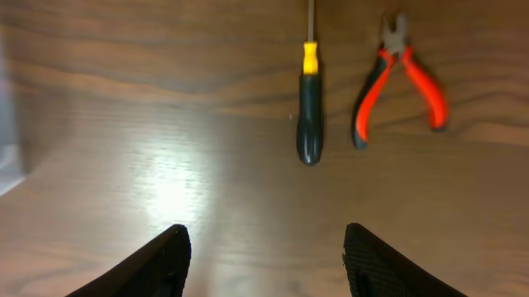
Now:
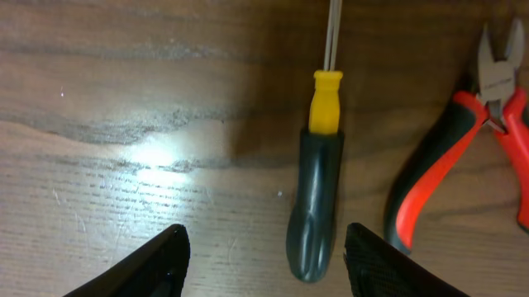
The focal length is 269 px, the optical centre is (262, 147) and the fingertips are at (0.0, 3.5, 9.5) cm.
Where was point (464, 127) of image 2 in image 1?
[382, 68]
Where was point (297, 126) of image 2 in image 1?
[296, 74]
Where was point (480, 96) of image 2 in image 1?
[388, 51]
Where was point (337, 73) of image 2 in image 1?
[315, 42]
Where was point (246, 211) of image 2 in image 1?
[270, 129]
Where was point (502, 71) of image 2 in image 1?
[396, 38]
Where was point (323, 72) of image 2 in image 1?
[308, 42]
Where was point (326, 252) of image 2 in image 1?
[318, 144]
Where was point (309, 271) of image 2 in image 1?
[309, 155]
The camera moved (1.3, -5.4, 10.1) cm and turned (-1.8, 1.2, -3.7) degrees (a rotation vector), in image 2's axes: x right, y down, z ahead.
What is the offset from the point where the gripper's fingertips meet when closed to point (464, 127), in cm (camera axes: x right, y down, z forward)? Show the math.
In image 1: (382, 68)
Lens distortion: small
Without the rotation = (382, 68) rotated by (1.8, -1.2, 3.7) degrees = (381, 67)
Shift in x = 381 - 464 = -83 px
Pixels from centre = 381 - 262 = 119 px
Depth = (focal length * move right - pixels from centre * move ahead) / shift = (269 * 1.3 - 119 * 10.1) / (-83) = (349.7 - 1201.9) / (-83) = -852.2 / (-83) = 10.3 cm
Right of the camera = (x - centre x) * depth / focal length = (464 - 262) * 10.3 / 269 = 7.7 cm
Down from the camera = (y - centre y) * depth / focal length = (127 - 147) * 10.3 / 269 = -0.8 cm
From the fingertips = (right, down, depth) - fingertips = (7.7, -0.8, 10.3) - (0.0, 3.5, 9.5) = (7.7, -4.3, 0.8) cm
Between the fingers? no
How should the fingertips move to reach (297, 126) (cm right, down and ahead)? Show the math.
In image 1: (296, 74)
Lens distortion: small
Without the rotation = (296, 74) rotated by (1.8, -1.2, 3.7) degrees = (296, 67)
Shift in y = 67 - 126 = -59 px
Pixels from centre = 67 - 147 = -80 px
Depth = (focal length * move down - pixels from centre * move ahead) / shift = (269 * (-5.4) - (-80) * 10.1) / (-59) = (-1452.6 - (-808)) / (-59) = -644.6 / (-59) = 10.9 cm
Right of the camera = (x - centre x) * depth / focal length = (297 - 262) * 10.9 / 269 = 1.4 cm
Down from the camera = (y - centre y) * depth / focal length = (126 - 147) * 10.9 / 269 = -0.9 cm
From the fingertips = (right, down, depth) - fingertips = (1.4, -0.9, 10.9) - (0.0, 3.5, 9.5) = (1.4, -4.4, 1.4) cm
Between the fingers? no
